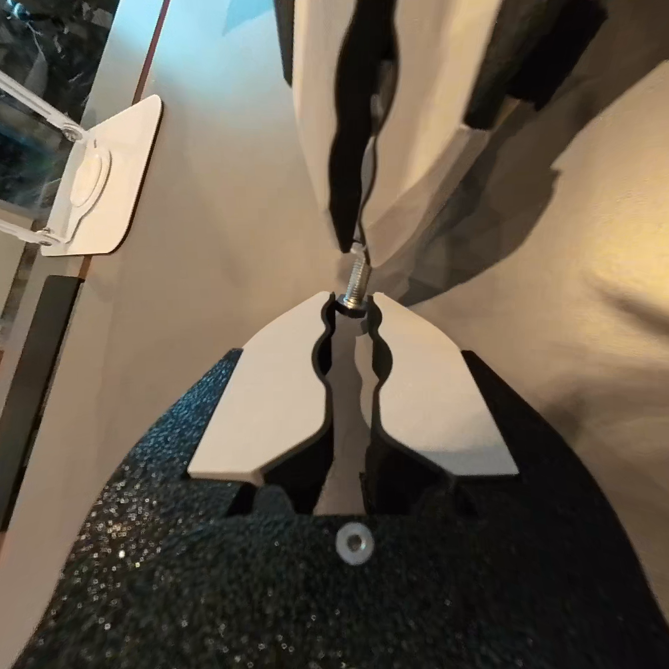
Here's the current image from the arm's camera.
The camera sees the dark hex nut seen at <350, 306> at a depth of 13.3 cm.
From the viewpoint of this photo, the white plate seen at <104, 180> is 34.4 cm away.
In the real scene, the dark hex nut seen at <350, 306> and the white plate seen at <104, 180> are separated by 35.8 cm, point to point.
